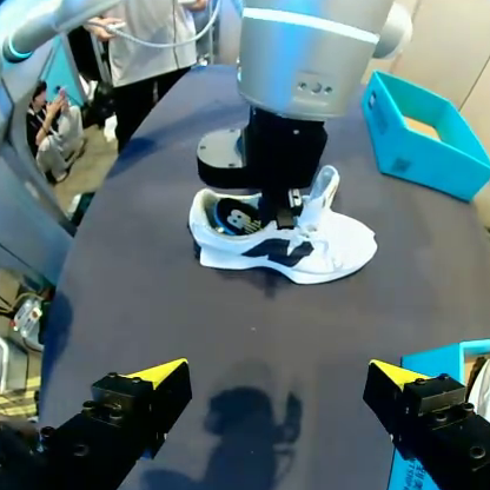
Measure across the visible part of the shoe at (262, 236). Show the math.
Physical size ≈ 24.3 cm
Opposite edges: (199, 248), (353, 219)
Size in the image = sqrt((353 - 199)^2 + (248 - 219)^2) = 157 px
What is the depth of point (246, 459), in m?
0.282
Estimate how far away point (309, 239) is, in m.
0.338
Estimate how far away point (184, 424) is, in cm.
29.2
